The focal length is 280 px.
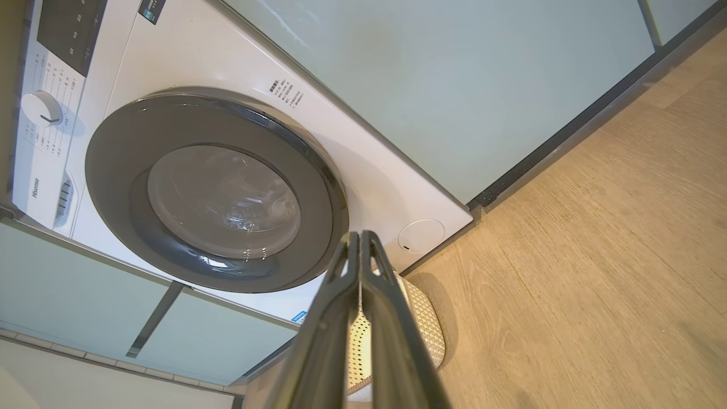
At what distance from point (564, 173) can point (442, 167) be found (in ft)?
0.883

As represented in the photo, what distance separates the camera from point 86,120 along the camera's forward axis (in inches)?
17.20

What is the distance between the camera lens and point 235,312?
2.620 ft

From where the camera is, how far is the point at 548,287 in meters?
0.489

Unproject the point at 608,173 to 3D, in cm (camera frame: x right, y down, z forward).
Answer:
(46.6, -5.8, 51.1)

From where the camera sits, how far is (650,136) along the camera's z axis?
1.592ft

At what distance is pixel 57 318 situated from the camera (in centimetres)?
76.6

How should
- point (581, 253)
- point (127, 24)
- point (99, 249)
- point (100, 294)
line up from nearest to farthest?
point (127, 24) → point (581, 253) → point (99, 249) → point (100, 294)

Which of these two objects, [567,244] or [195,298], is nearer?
[567,244]

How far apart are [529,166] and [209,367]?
1.225 metres

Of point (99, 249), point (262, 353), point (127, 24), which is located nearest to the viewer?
point (127, 24)

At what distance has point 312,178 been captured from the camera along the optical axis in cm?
49.3

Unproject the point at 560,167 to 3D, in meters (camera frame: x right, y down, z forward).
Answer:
(0.430, -0.078, 0.593)

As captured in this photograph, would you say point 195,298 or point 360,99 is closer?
point 360,99

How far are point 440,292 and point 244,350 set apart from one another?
2.361ft

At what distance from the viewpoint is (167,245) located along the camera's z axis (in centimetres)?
61.3

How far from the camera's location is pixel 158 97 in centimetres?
39.8

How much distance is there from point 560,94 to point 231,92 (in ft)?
1.863

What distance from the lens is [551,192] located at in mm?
581

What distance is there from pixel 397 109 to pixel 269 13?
0.779ft

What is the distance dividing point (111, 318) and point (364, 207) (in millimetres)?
833

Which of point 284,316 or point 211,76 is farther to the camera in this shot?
point 284,316

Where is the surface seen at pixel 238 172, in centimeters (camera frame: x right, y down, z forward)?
(-23.4, -5.9, 52.4)
